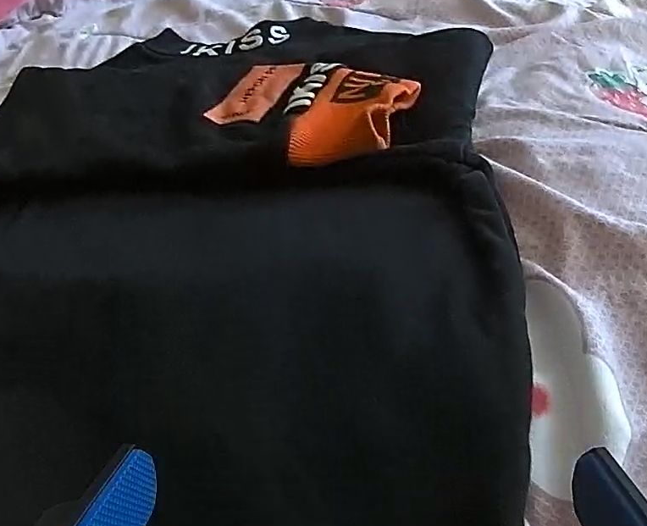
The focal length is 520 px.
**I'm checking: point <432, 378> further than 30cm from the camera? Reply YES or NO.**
NO

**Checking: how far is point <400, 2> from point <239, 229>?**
about 33.1cm

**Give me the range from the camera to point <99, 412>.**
about 17.9cm

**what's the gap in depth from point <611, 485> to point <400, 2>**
about 36.0cm

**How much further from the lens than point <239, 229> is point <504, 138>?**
about 3.5cm

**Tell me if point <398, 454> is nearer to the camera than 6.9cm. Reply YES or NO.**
NO

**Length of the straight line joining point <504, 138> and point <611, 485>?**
about 21.8cm

